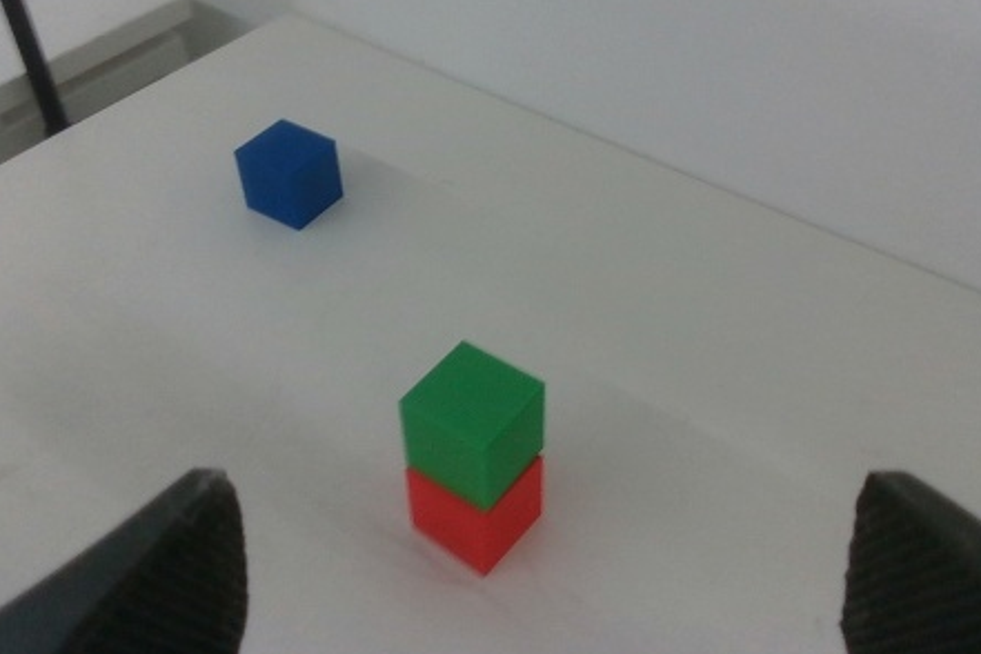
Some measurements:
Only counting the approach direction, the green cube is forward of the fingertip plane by thirty-one centimetres.
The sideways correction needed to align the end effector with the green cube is two centimetres left.
